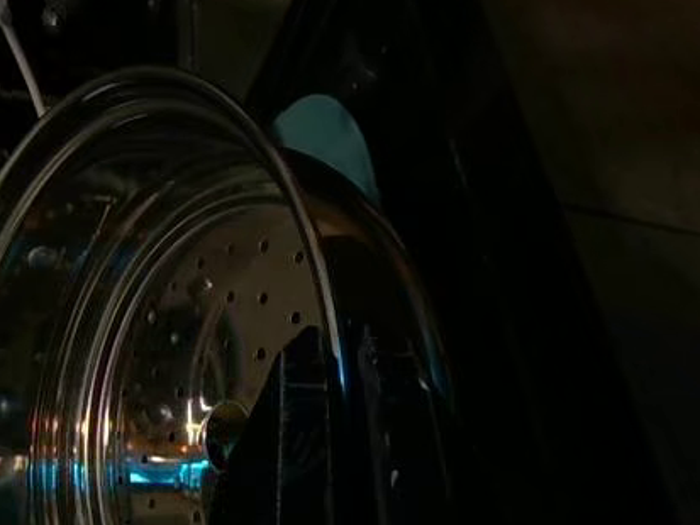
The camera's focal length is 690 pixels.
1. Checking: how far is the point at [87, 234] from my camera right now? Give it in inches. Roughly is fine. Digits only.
8
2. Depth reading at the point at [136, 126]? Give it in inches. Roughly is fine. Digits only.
7
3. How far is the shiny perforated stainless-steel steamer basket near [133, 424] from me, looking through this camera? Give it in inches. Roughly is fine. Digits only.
8
